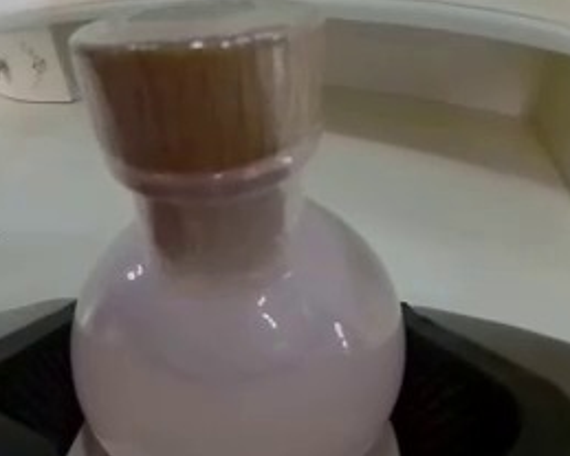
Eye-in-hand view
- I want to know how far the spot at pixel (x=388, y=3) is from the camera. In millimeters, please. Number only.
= 122
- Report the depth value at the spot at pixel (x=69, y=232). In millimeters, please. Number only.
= 146
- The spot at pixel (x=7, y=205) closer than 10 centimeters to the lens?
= No
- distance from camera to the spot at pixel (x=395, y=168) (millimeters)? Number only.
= 183
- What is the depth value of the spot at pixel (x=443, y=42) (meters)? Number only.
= 0.207
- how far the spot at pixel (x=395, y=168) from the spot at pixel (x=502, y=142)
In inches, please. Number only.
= 3.4
